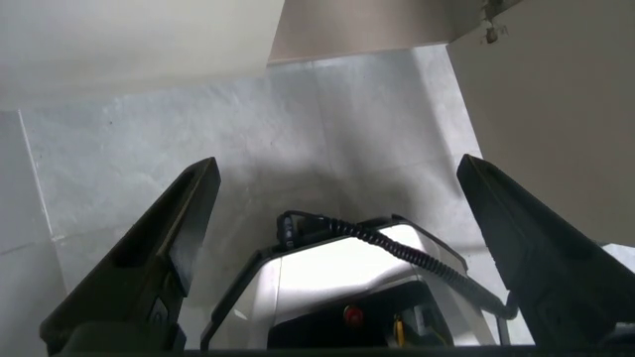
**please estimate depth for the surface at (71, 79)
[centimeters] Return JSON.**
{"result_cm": 34.2}

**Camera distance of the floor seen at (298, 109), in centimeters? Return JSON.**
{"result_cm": 68.8}

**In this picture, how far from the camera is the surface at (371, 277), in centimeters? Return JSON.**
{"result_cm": 47.0}

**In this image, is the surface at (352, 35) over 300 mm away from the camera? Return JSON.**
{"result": true}

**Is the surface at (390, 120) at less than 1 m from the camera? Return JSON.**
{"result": true}

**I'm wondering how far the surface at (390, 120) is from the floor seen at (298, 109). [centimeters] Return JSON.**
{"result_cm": 21.1}

